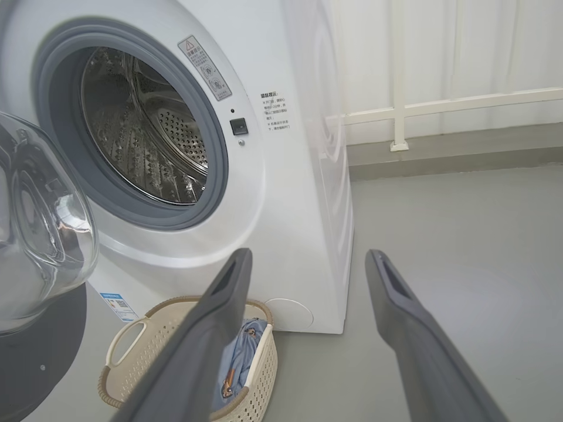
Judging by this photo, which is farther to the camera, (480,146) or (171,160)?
(480,146)

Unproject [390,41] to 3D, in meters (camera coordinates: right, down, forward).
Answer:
(0.409, -0.643, 1.109)

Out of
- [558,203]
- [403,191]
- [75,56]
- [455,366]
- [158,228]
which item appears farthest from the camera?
[403,191]

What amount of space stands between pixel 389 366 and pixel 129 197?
63.4cm

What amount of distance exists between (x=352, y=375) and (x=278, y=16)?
0.601 meters

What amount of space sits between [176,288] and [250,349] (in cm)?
23.8

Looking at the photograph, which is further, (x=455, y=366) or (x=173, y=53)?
(x=173, y=53)

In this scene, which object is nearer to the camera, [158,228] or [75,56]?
[75,56]

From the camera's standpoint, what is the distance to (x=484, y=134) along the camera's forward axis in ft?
4.014

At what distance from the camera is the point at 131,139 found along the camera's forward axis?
0.828 m

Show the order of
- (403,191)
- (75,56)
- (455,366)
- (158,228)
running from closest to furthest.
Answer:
(455,366) → (75,56) → (158,228) → (403,191)

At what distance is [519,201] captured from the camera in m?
0.893

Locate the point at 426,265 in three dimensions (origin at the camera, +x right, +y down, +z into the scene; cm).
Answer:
(39.3, 14.7, 75.9)

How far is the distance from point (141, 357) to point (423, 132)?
138.1 centimetres

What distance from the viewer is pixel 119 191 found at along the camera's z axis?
0.619m

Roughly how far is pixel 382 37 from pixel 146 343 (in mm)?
1258

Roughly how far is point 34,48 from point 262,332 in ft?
1.885

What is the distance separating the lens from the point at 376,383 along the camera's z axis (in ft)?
1.709

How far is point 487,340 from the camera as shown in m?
0.536

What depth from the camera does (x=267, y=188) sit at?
0.450 m

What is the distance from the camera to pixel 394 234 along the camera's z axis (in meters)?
0.910

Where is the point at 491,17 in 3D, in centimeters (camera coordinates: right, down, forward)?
(74.0, -68.7, 100.0)

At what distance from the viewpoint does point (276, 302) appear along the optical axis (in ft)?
1.934
